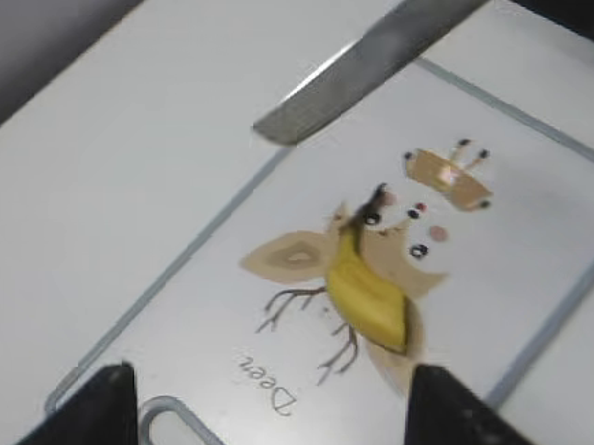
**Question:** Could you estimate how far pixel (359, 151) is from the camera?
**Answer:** Estimated at 47.8 centimeters.

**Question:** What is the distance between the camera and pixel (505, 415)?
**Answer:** Depth: 40.1 centimeters.

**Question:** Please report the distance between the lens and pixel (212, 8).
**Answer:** About 55.5 centimeters from the camera.

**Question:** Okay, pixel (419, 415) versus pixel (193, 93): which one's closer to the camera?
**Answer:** Pixel (419, 415), by the look of it.

